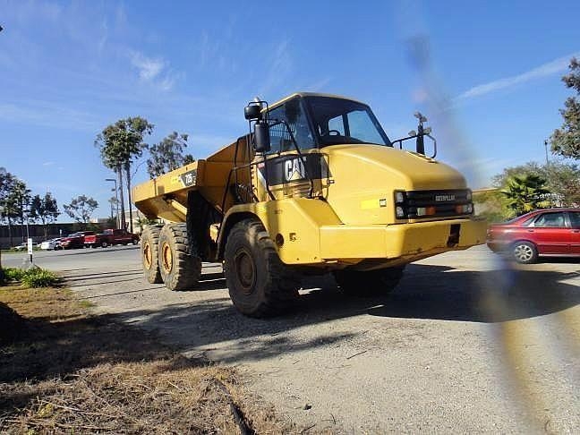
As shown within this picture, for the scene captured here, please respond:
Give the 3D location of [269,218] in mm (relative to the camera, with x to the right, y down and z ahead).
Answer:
(-258, 17, 6266)

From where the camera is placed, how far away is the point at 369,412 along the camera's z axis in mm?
3527

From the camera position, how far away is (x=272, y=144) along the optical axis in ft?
22.7

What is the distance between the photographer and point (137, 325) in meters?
6.82

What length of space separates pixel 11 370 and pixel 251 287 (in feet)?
9.84

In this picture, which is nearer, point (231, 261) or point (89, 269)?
point (231, 261)

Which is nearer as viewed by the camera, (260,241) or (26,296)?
(260,241)

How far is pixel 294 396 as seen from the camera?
12.8 ft

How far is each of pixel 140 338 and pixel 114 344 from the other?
382 millimetres

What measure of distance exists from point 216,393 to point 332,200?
2.84m

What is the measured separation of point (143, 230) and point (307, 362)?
26.7 ft

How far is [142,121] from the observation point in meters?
52.2

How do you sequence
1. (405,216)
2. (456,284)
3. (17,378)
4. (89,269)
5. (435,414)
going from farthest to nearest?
(89,269), (456,284), (405,216), (17,378), (435,414)

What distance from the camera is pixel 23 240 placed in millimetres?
73688

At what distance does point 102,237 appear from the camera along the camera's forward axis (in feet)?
151

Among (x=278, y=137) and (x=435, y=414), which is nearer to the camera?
(x=435, y=414)

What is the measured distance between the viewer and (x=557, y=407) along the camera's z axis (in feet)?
11.1

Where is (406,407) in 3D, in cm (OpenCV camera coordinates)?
(85, 138, 356)

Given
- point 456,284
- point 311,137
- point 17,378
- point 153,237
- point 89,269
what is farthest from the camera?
point 89,269

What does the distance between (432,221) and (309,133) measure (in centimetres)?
200

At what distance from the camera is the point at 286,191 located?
6559 millimetres

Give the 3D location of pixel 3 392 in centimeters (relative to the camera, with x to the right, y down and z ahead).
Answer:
(-232, 142, 397)

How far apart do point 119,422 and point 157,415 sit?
0.83 ft
